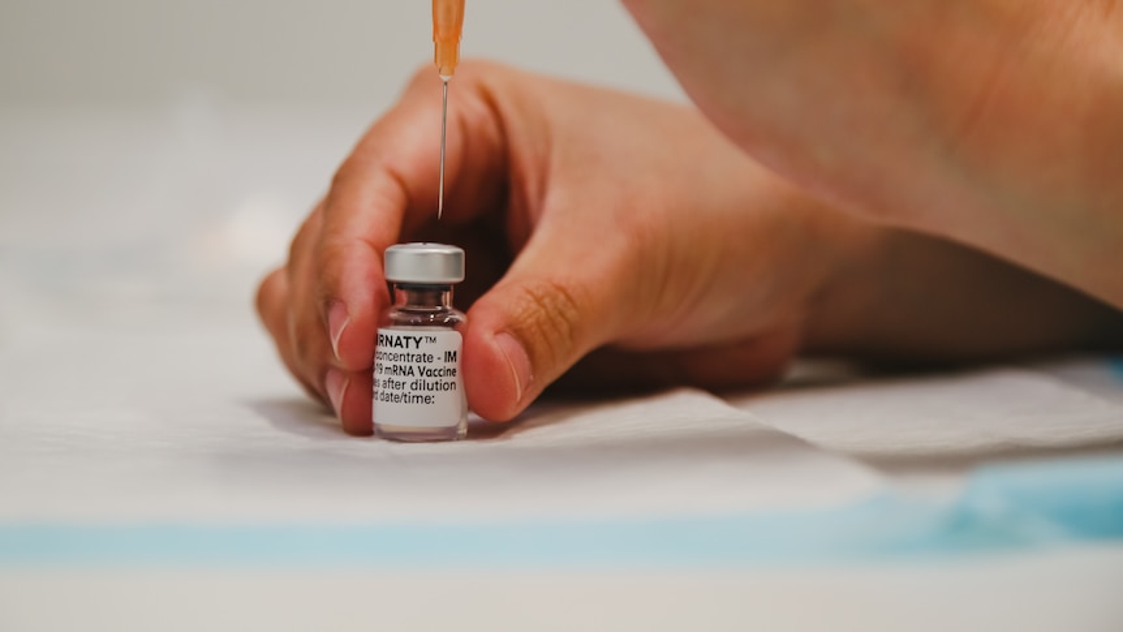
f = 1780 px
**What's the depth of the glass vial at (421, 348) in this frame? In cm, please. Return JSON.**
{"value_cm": 31.1}

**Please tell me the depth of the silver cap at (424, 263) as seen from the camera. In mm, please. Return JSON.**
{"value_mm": 314}

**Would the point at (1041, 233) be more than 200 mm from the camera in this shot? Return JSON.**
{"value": true}

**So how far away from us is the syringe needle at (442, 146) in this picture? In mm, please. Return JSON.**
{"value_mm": 344}

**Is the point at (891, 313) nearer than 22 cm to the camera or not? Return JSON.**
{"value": false}

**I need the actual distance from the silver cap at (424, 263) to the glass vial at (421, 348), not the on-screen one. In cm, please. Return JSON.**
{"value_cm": 1.5}

